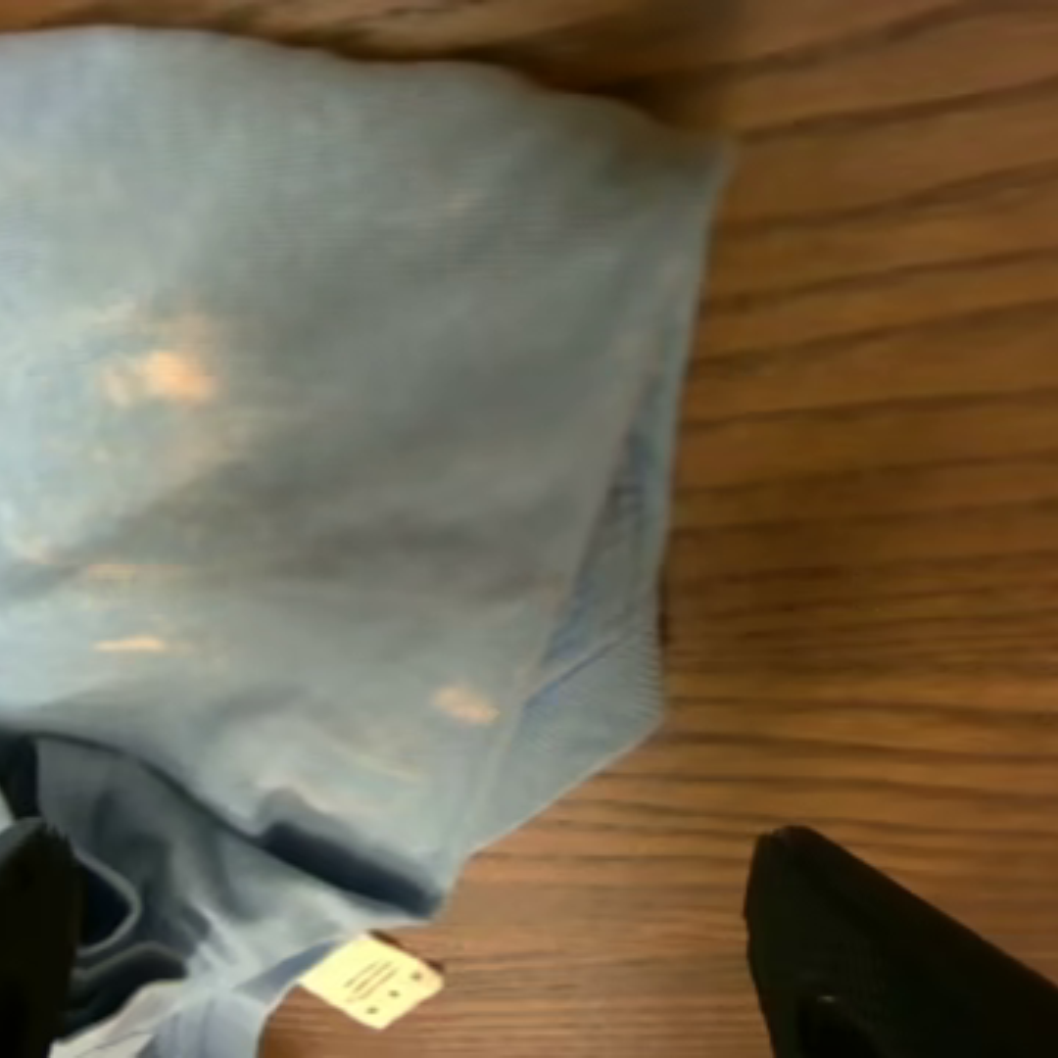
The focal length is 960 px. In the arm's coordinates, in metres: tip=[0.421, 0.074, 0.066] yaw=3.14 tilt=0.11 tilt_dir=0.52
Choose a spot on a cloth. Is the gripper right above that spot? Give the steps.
Cloth: at (127, 383)
Where the gripper would land: (451, 552)
Error right in the picture ≈ -0.048 m
Error up in the picture ≈ 0.028 m
Picture right, in the arm's axes = (cos(yaw), sin(yaw)) = (cos(3.14), sin(3.14)) = (-1.000, 0.002)
Picture up, in the arm's axes = (-sin(yaw), cos(yaw)) = (-0.002, -1.000)
Move = error right × picture right + error up × picture up = -0.048 × (-1.000, 0.002) + 0.028 × (-0.002, -1.000) = (0.048, -0.028) m
New position = tip + move = (0.421, 0.074) + (0.048, -0.028) = (0.469, 0.046) m
Distance to move = √(0.048² + (-0.028)²) = 0.056 m
Lined up (within 0.02 m)? 0.056 ≥ 0.02, so no
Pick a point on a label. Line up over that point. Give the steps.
Label: at (368, 980)
Where the gripper would land: (451, 552)
Error right in the picture ≈ -0.016 m
Error up in the picture ≈ -0.111 m
Picture right, in the arm's axes = (cos(yaw), sin(yaw)) = (cos(3.14), sin(3.14)) = (-1.000, 0.002)
Picture up, in the arm's axes = (-sin(yaw), cos(yaw)) = (-0.002, -1.000)
Move = error right × picture right + error up × picture up = -0.016 × (-1.000, 0.002) + (-0.111) × (-0.002, -1.000) = (0.016, 0.111) m
New position = tip + move = (0.421, 0.074) + (0.016, 0.111) = (0.437, 0.185) m
Distance to move = √(0.016² + 0.111²) = 0.112 m
Lined up to begin with (within 0.02 m)? 0.112 ≥ 0.02, so no
